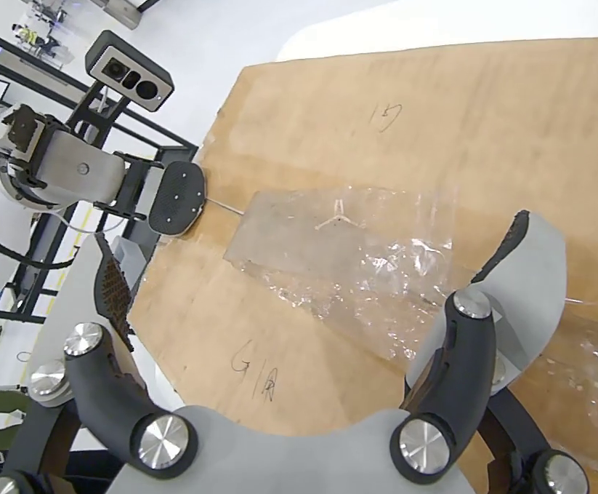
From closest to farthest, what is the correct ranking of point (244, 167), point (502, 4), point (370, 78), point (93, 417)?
point (93, 417), point (370, 78), point (244, 167), point (502, 4)

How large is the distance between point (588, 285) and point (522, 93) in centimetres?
8.0

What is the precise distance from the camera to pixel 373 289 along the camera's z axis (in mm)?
157

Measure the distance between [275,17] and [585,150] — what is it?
237.3 cm

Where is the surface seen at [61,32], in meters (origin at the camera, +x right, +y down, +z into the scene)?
(-3.173, -2.786, 4.242)

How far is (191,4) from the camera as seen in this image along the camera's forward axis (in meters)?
3.16

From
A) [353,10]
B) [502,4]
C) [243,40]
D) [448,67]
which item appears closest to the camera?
[448,67]

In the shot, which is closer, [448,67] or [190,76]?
[448,67]

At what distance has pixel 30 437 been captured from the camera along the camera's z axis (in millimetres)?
74

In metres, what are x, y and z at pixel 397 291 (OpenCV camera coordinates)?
(0.039, 0.020, 0.149)

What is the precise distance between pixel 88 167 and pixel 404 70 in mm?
233

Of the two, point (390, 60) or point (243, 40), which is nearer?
point (390, 60)

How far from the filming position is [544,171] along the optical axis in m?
0.12

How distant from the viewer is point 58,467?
0.07 m

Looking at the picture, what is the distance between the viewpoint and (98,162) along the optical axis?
0.26 metres

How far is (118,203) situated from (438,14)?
391mm

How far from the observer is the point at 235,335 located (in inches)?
8.19

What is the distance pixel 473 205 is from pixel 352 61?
0.13 m

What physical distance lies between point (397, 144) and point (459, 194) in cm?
4.4

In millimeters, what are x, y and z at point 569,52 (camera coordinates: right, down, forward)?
(107, -76, 123)

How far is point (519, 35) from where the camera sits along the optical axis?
0.29 meters

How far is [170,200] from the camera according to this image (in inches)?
10.63

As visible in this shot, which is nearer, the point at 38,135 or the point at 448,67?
the point at 448,67
